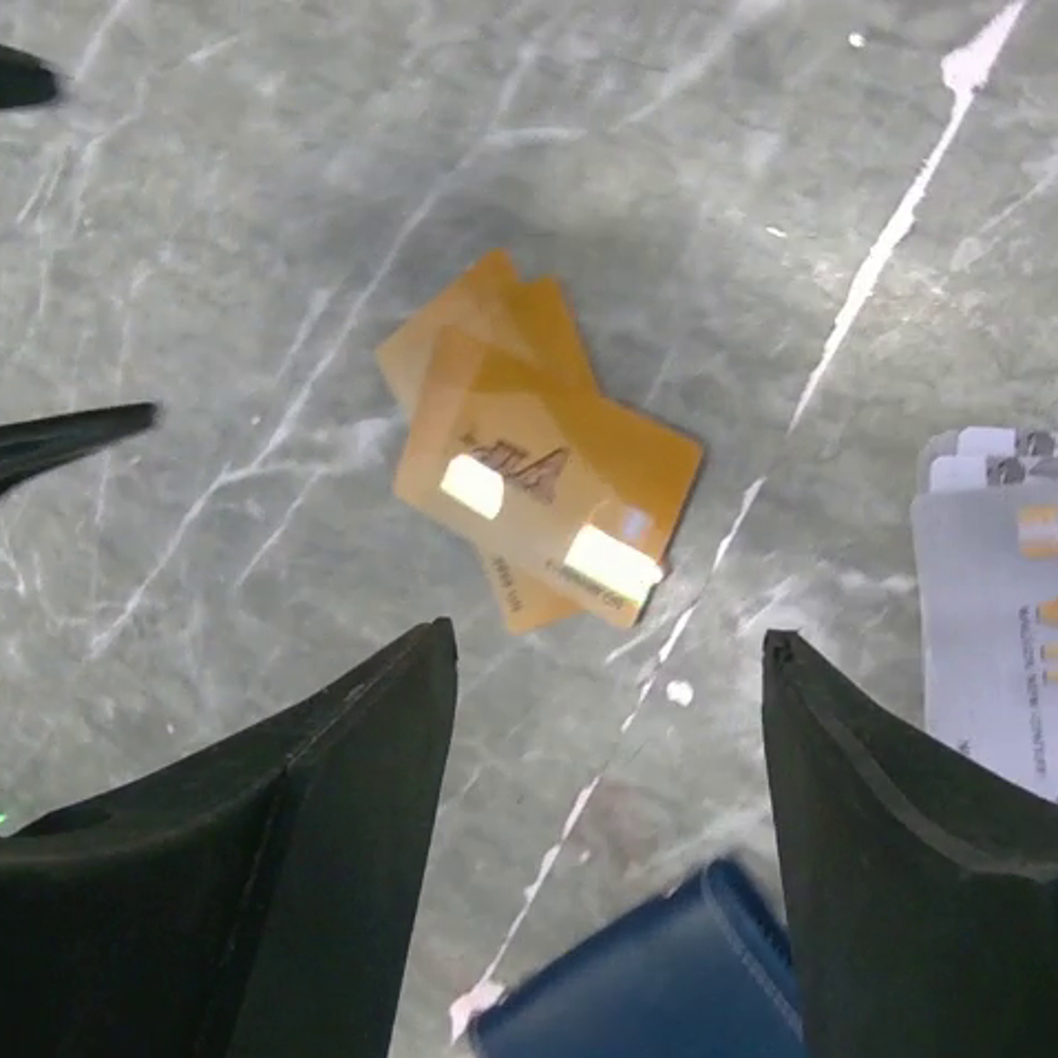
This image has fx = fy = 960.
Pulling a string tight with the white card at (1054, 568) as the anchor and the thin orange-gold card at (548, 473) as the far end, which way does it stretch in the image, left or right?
Left.

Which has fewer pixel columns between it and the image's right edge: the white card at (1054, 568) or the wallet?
The white card.

